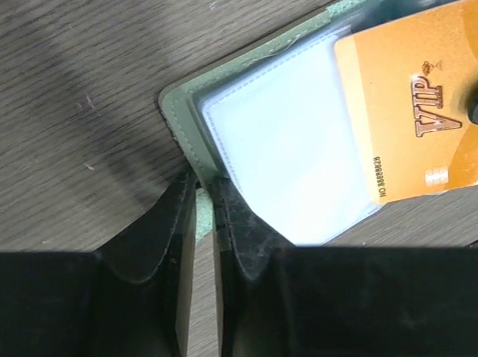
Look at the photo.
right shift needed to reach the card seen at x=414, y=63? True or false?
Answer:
True.
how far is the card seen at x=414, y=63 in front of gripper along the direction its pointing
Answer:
26 millimetres.
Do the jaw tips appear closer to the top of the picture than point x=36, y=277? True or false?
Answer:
True.
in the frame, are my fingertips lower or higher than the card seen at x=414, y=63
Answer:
Lower.
